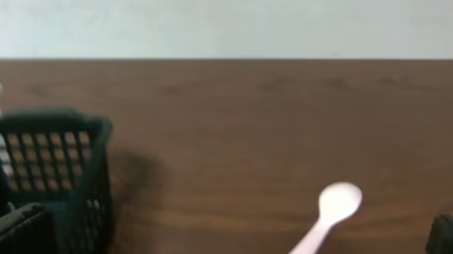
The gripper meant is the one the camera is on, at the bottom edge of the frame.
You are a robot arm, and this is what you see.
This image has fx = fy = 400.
Ignoring sideways offset, the dark basket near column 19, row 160 is ahead of the fingertips along the gripper's pointing direction by 0.219 m.
The straight-line distance between the gripper tips and the spoon is 0.286 m.
To reach the dark basket, the hand has to go left.
